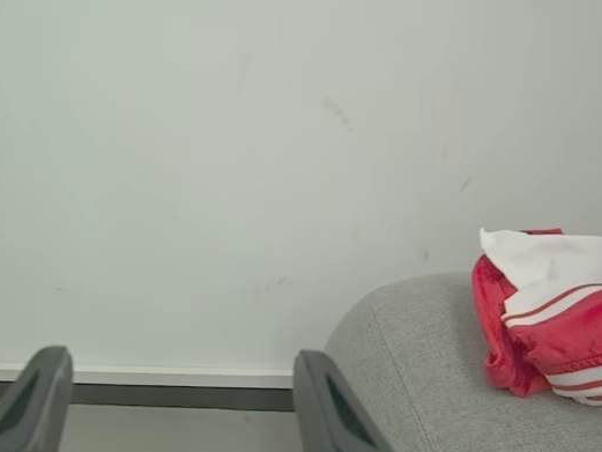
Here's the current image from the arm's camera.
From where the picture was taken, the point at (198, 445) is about 29 inches away.
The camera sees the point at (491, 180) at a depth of 29 inches.
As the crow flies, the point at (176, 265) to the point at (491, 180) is 16 inches.
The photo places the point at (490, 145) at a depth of 29 inches.
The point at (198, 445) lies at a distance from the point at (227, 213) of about 13 inches.
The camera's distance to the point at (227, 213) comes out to 28 inches.
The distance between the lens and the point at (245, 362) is 31 inches.
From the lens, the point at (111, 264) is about 29 inches away.
